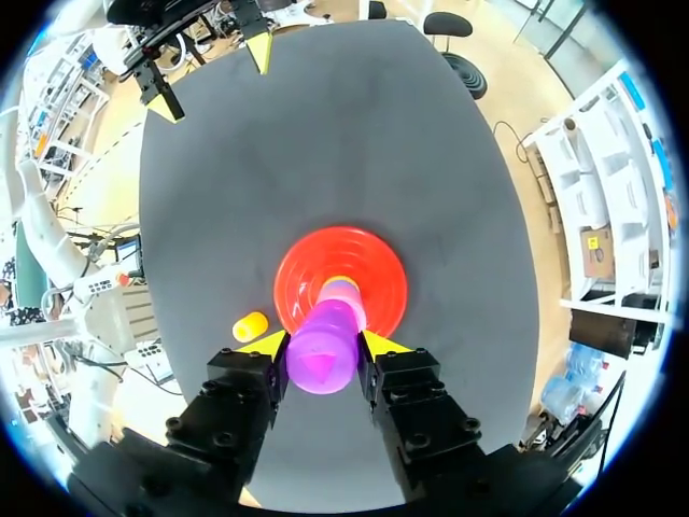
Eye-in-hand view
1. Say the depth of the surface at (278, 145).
31.2 cm
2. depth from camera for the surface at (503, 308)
27.5 cm
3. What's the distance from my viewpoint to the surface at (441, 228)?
29.0 cm
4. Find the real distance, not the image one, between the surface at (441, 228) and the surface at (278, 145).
26.8 cm
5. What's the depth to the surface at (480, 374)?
27.2 cm
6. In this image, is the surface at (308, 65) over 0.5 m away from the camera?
no
